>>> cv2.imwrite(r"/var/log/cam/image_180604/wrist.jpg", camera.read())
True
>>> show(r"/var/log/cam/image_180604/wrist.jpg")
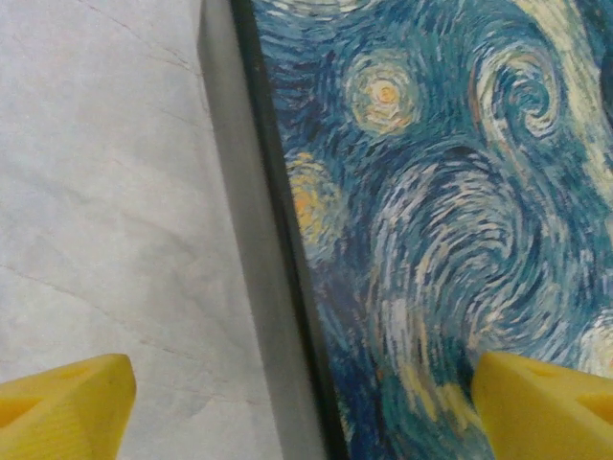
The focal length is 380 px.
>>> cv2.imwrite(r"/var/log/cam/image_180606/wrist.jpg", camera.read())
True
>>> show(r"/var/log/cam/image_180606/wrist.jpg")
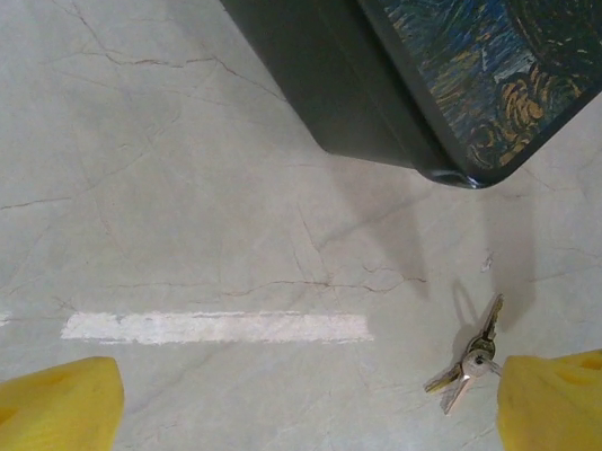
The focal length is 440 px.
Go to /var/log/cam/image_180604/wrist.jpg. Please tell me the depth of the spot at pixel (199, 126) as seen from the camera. 16.0 centimeters
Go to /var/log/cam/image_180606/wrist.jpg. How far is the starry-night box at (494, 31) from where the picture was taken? 9.8 centimeters
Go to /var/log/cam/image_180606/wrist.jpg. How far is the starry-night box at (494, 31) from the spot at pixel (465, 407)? 21.0 centimeters
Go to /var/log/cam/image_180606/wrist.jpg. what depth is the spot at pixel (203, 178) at 16.9 centimeters
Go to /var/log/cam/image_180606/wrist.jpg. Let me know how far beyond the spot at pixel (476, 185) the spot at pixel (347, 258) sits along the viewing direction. 9.1 centimeters
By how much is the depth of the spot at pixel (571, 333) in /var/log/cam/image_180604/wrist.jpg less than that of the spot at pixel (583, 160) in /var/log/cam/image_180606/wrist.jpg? 13.1 centimeters
